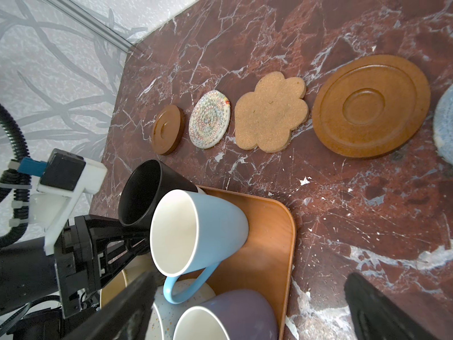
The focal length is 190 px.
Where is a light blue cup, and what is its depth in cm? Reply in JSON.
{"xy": [198, 225], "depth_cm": 18.2}
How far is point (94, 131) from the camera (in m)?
0.684
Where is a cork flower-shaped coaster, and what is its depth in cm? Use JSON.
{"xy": [272, 110], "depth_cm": 28.1}
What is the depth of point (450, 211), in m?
0.165
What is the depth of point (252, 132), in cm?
29.4
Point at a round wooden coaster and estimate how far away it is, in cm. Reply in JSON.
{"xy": [372, 102], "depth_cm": 20.8}
